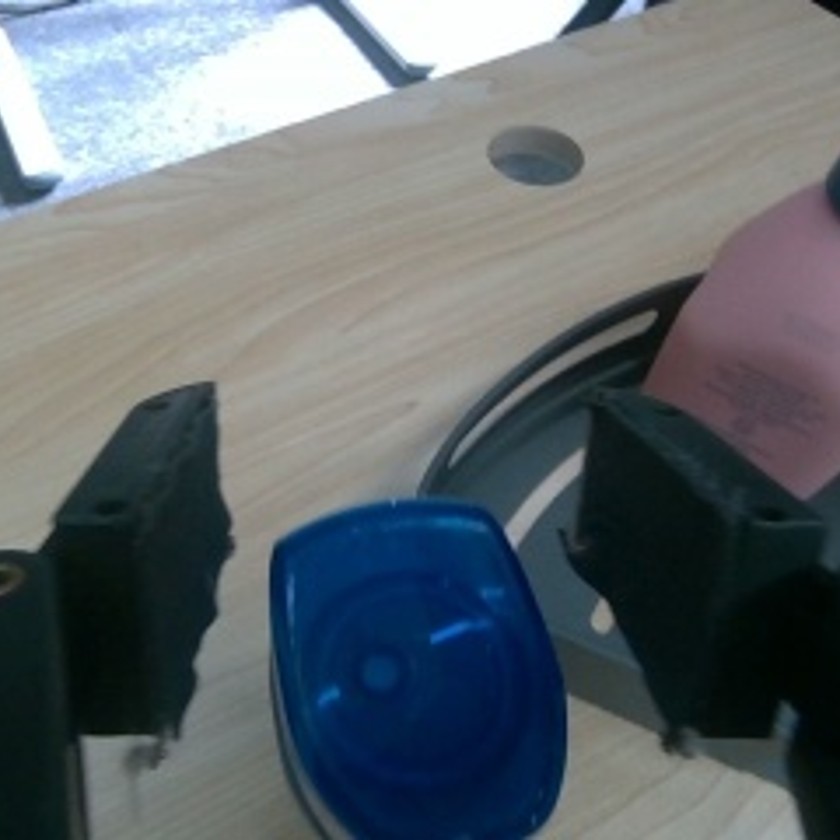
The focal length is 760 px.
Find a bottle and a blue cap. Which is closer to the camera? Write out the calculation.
Bottle: pixel (803, 337), depth ≈ 21.7 cm
Blue cap: pixel (418, 684), depth ≈ 9.3 cm
Compare the depths: 9.3 < 21.7
Closer: blue cap
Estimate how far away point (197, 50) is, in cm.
153.2
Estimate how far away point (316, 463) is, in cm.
29.5
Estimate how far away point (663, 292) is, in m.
0.292
